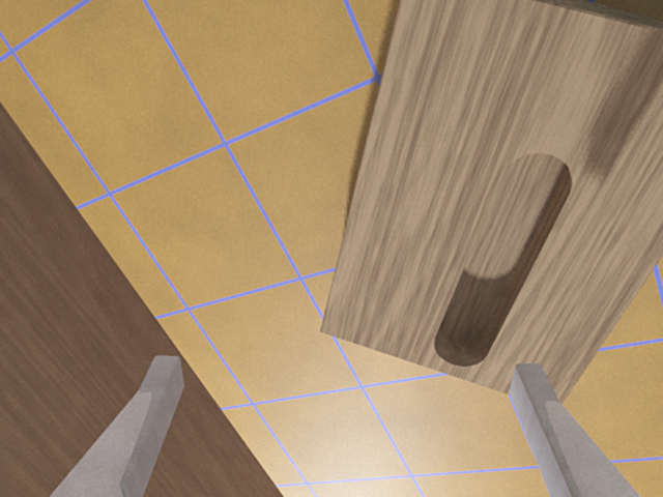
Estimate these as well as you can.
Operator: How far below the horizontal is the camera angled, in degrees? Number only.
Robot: 55
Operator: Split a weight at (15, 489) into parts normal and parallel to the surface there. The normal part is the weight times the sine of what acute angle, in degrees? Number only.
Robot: 0
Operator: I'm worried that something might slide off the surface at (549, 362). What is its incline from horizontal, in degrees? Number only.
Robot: 0
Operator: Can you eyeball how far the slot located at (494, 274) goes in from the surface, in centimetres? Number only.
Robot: 1.3
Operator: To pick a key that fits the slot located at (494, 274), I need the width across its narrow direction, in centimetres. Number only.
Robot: 1.7
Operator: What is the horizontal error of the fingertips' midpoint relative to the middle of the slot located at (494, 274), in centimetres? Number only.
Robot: 3.9
